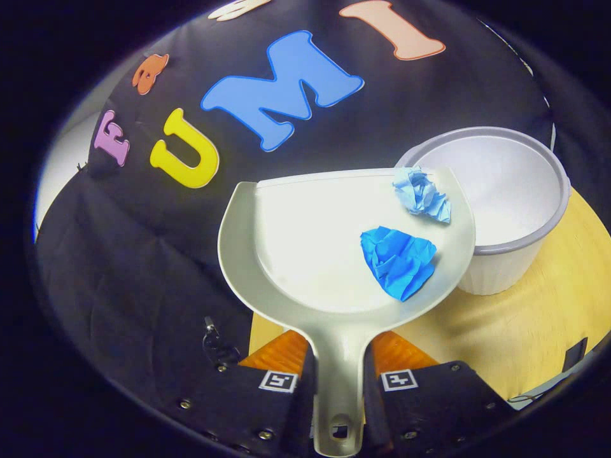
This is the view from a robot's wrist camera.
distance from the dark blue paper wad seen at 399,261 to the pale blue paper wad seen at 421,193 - 6.4 cm.
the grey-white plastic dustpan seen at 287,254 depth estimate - 17.4 cm.
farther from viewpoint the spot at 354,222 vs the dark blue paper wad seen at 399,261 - The spot at 354,222.
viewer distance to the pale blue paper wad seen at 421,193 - 14.6 cm.
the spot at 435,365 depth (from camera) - 5.8 cm.
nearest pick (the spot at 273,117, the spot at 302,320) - The spot at 302,320.
